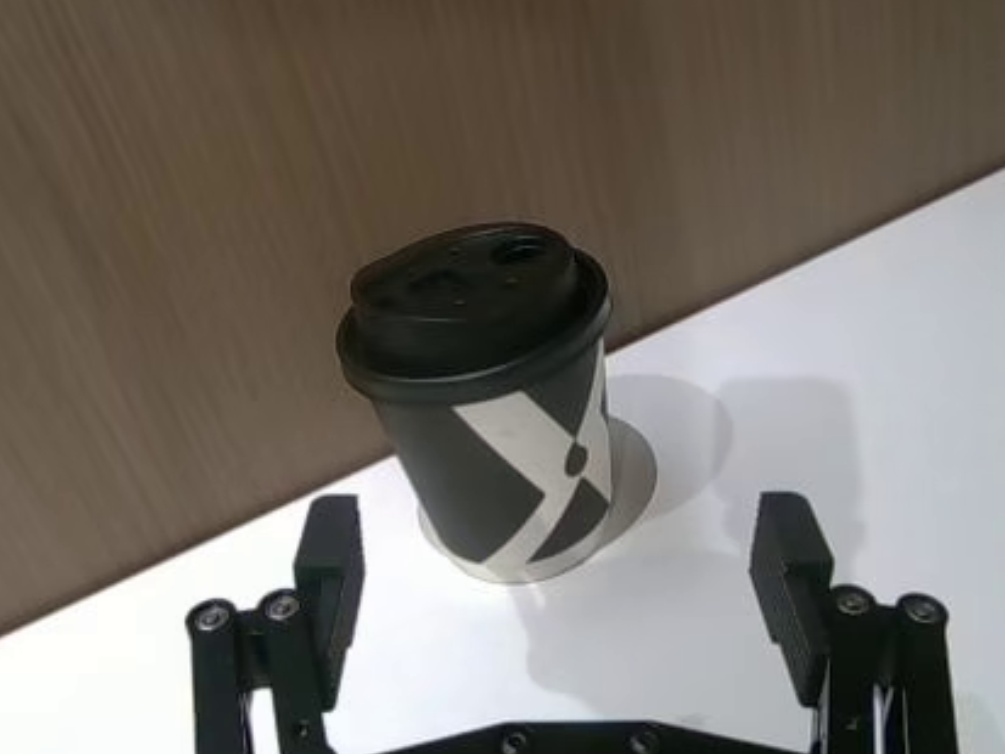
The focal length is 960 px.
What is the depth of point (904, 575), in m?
0.289
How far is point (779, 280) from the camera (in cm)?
45.9
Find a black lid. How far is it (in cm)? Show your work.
Pixel: (468, 312)
Edge pixels: (338, 342), (605, 283)
Span in the image = sqrt((605 - 338)**2 + (342 - 283)**2) = 273 px
True span ~ 8.3 cm
Distance from the camera = focal length * true span / span in the image = 960 * 8.3 / 273 = 29.2 cm
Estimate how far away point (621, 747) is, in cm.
10.5
